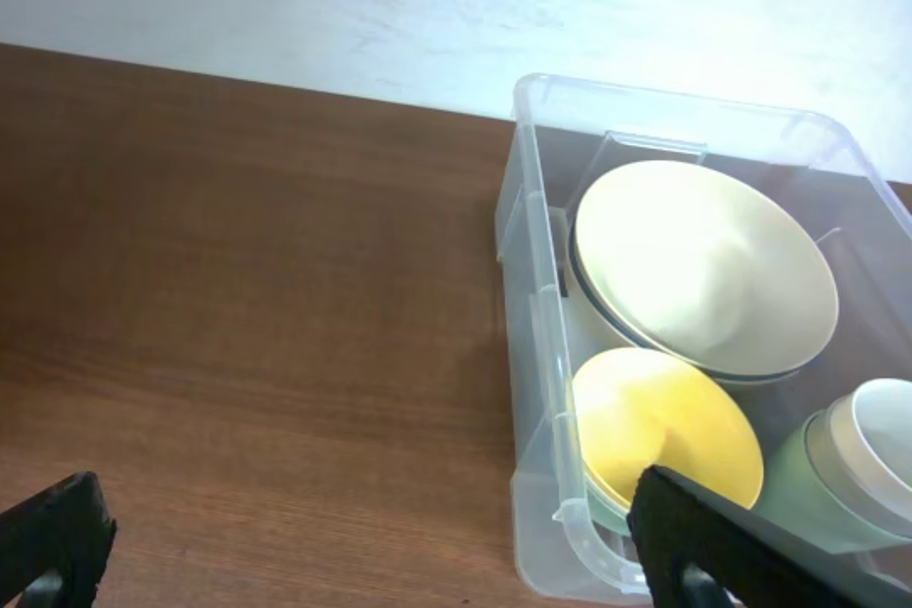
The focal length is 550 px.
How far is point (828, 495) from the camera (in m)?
0.302
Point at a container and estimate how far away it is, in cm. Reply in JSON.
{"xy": [595, 127], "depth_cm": 48.2}
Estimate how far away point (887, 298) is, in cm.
38.6
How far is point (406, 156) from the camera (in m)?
0.591
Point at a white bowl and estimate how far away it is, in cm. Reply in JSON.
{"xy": [706, 272], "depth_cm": 48.0}
